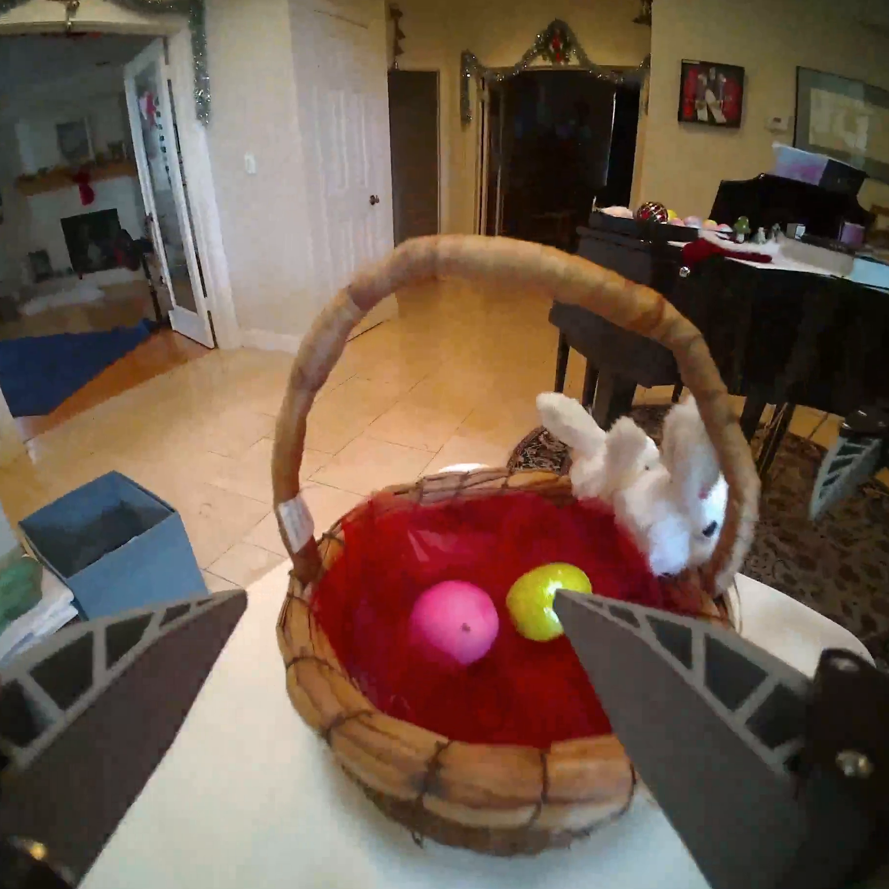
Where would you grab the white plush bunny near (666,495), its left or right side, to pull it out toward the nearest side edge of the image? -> Right.
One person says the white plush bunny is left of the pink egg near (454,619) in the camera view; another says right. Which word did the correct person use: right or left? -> Right.
